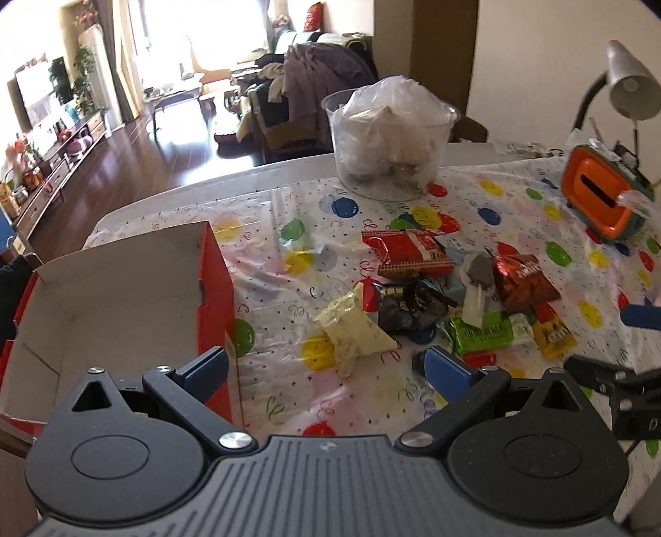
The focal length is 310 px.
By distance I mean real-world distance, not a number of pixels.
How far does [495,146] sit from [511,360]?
2.045 ft

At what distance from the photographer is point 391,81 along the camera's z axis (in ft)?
1.296

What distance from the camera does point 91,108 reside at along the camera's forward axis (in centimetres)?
278.3

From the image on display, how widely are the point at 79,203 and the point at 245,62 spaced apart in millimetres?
2771

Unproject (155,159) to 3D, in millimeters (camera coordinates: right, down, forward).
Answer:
(-1615, -1094, 2454)

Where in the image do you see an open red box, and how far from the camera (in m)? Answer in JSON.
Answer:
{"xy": [213, 281], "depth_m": 0.290}

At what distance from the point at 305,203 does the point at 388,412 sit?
1.156 ft

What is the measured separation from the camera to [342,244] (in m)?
0.434

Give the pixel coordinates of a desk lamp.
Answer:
(632, 83)

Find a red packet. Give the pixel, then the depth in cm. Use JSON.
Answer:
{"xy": [409, 252], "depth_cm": 36.0}

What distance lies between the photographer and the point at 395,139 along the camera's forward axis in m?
0.413

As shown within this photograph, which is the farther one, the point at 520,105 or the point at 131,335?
the point at 520,105

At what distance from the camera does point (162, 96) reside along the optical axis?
2.498m

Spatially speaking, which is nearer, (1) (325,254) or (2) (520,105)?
(1) (325,254)

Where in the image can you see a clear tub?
[388,141]

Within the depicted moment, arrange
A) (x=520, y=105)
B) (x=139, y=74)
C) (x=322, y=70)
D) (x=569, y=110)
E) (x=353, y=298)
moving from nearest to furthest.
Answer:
1. (x=353, y=298)
2. (x=569, y=110)
3. (x=520, y=105)
4. (x=322, y=70)
5. (x=139, y=74)

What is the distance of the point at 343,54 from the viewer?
1.549 m

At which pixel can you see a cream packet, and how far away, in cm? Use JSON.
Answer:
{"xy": [355, 335], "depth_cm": 29.5}

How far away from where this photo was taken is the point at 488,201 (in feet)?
1.638

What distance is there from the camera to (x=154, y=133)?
270.7 cm

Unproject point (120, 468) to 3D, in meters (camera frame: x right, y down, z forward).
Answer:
(-0.042, 0.039, 0.043)

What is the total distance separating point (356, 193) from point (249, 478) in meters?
0.509
